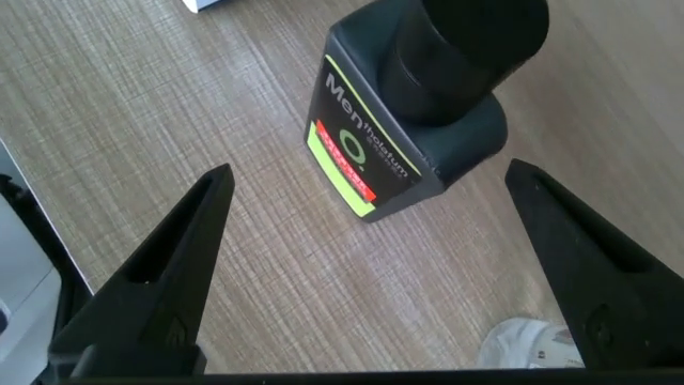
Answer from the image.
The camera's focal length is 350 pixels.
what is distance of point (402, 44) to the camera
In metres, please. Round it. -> I'd say 0.09 m.
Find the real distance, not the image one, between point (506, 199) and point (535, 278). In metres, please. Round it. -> I get 0.05 m.
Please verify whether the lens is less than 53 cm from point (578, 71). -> yes
